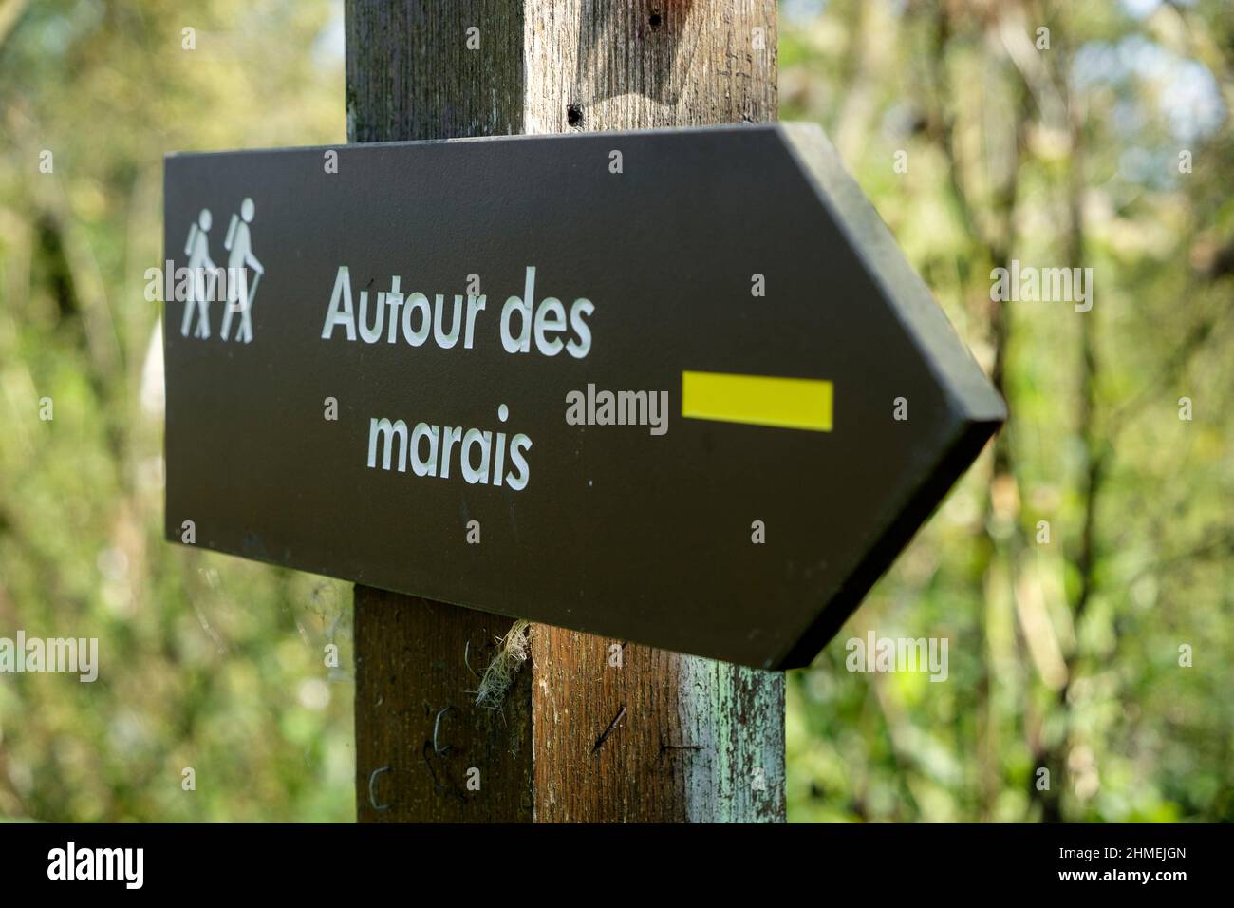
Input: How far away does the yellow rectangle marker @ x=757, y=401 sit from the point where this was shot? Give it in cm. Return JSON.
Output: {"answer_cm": 52.8}
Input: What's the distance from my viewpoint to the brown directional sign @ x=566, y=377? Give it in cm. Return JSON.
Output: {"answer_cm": 58.2}
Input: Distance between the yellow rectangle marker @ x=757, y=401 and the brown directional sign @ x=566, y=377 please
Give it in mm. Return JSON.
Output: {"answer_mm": 80}
